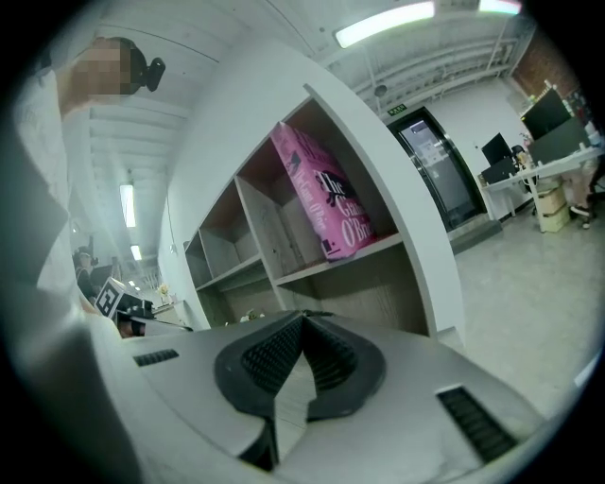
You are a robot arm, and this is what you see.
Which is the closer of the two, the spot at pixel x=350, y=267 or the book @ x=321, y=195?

the book @ x=321, y=195

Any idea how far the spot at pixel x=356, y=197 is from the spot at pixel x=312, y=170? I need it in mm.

140 mm

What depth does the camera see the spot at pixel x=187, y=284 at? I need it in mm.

1168 mm

